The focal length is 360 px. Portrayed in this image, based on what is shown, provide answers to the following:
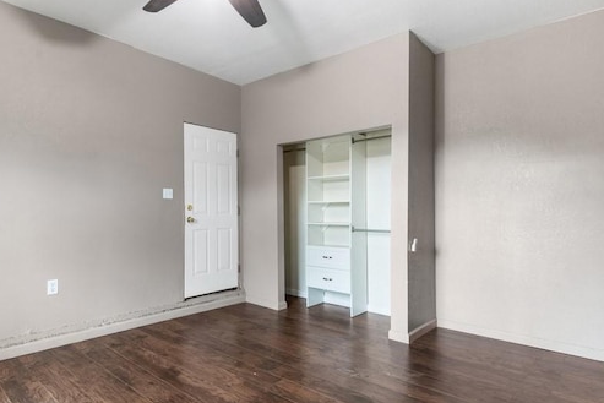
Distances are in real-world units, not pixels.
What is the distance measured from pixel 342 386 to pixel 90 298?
227cm

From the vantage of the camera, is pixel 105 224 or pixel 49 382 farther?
pixel 105 224

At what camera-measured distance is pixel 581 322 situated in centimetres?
297

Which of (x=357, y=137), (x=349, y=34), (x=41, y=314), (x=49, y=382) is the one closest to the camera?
(x=49, y=382)

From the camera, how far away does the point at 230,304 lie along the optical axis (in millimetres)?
4133

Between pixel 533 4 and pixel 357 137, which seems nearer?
pixel 533 4

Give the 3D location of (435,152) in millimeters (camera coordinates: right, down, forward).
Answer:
(1294, -473, 3674)

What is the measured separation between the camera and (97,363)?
8.10ft

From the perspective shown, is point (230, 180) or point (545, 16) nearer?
point (545, 16)

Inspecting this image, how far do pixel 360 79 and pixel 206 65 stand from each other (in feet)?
5.43

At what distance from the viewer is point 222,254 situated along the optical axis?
4.15 m

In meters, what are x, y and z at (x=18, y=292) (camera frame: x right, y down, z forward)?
(-2.21, 0.71, 2.57)

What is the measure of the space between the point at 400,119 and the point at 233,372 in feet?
8.02

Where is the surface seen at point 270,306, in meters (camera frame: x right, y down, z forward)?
(-0.38, 1.23, 4.07)

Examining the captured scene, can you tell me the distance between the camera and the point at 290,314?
3876mm

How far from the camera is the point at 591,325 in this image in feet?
9.65

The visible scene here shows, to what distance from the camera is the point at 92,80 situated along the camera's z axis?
3094mm

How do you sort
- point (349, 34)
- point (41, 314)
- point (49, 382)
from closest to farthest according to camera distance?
point (49, 382), point (41, 314), point (349, 34)

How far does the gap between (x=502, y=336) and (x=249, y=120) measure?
135 inches

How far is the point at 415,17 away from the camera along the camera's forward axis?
3026 mm

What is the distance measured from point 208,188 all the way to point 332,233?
1613 mm

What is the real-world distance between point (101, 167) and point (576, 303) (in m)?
4.15

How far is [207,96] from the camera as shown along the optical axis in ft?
13.4
